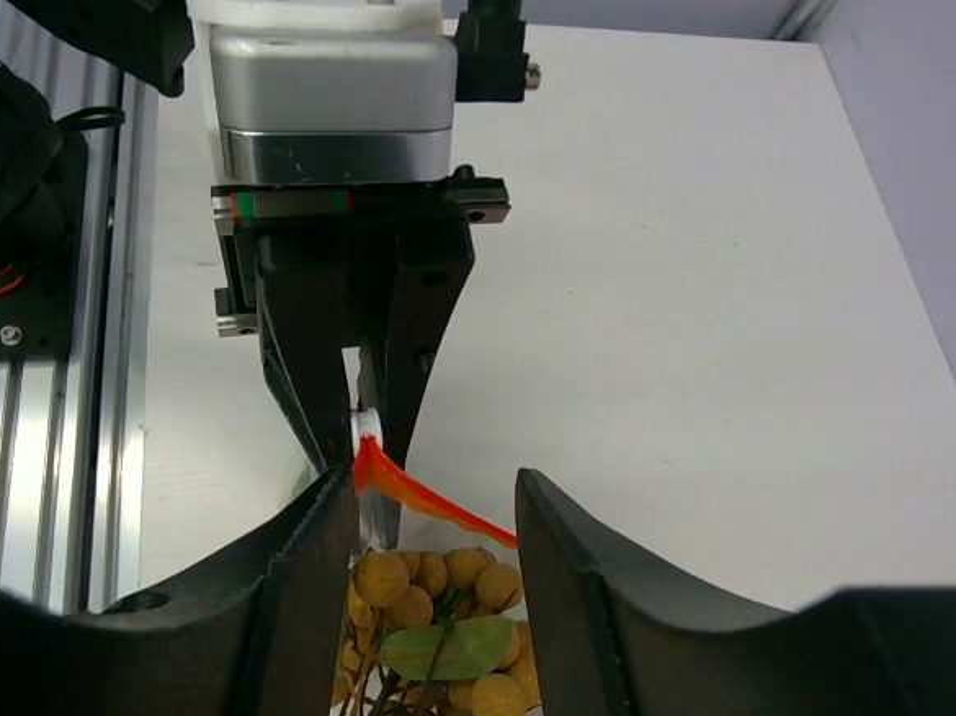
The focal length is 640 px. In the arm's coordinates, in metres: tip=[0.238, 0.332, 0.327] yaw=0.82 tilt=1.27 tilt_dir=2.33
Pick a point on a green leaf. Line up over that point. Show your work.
Green leaf: pixel (474, 649)
Spot straight below the gripper: (392, 544)
Error right in the picture: about 0.041 m
Error up in the picture: about -0.035 m
Picture right, in the arm's axes = (cos(yaw), sin(yaw)) = (cos(0.82), sin(0.82)) = (0.682, 0.731)
Picture up, in the arm's axes = (-sin(yaw), cos(yaw)) = (-0.731, 0.682)
Move = error right * picture right + error up * picture up = 0.041 * (0.682, 0.731) + (-0.035) * (-0.731, 0.682) = (0.054, 0.006) m
Goal = tip + move = (0.238, 0.332) + (0.054, 0.006) = (0.292, 0.338) m
Distance to move = sqrt(0.054^2 + 0.006^2) = 0.054 m
Already lined up (within 0.02 m)? 0.054 >= 0.02, so no
